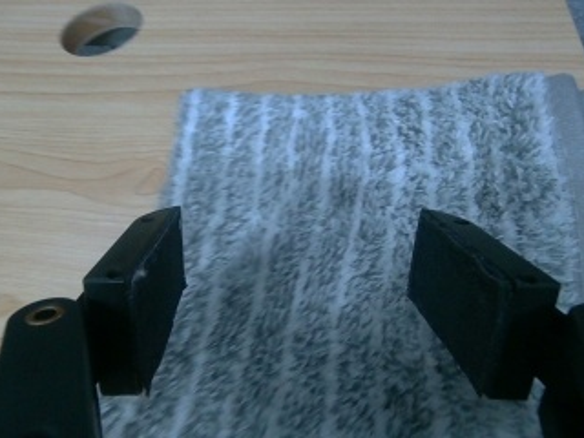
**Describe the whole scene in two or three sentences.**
A fluffy grey cloth with pale stripes lies on a light wood-grain surface. Two black gripper fingers reach in from the lower left and lower right, and a round hole is visible in the wood at the upper left.

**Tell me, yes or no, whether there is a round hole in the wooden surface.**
Yes, there is a round hole in the wood.

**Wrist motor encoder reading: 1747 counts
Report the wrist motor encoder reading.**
The wrist motor encoder reads 1747 counts.

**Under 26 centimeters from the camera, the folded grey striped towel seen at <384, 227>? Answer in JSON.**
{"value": true}

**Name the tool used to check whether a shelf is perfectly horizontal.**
A spirit level

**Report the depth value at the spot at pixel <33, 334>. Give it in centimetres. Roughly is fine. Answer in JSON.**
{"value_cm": 6}

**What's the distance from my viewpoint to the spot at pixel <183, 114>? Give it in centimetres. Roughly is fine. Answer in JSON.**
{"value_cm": 14}

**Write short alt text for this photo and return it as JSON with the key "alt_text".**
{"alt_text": "A grey and white striped cloth on a light wooden surface, seen between two black gripper fingers."}

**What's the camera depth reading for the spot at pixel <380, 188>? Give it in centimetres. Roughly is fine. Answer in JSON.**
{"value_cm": 14}

